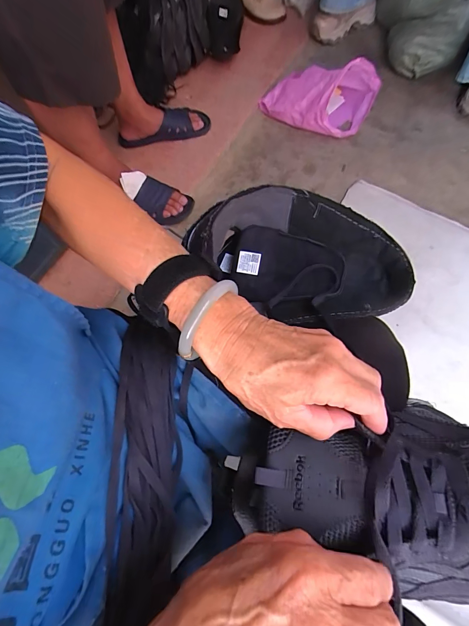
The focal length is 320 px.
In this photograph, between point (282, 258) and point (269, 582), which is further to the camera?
point (282, 258)

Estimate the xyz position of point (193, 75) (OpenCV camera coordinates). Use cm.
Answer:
(-13.2, -75.9, 103.6)

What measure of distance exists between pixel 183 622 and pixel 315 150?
1007 millimetres

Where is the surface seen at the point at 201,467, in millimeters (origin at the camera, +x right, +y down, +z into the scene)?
(-31, 145, 305)

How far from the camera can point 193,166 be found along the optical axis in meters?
0.962

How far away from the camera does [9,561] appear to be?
0.606 ft

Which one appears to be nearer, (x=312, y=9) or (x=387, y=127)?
(x=387, y=127)

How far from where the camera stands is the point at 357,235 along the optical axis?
0.370 metres

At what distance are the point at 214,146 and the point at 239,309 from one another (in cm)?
85.8

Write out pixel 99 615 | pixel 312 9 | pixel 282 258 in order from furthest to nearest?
1. pixel 312 9
2. pixel 282 258
3. pixel 99 615

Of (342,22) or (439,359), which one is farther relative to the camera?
(342,22)

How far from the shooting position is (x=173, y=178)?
999mm

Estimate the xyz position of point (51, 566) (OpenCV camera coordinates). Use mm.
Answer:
(-119, 166, 212)

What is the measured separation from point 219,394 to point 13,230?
206mm

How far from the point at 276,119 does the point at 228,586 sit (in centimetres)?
108.3

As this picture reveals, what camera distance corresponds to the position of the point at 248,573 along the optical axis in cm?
16.8

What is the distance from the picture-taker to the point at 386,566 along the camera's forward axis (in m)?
0.189

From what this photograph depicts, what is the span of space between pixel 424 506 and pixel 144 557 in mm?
205

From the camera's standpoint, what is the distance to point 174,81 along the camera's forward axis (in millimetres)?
1063

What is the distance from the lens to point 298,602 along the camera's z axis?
0.504 feet

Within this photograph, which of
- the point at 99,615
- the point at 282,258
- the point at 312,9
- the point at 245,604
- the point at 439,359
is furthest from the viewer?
the point at 312,9

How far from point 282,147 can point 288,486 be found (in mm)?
929

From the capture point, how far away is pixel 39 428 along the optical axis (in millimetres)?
203
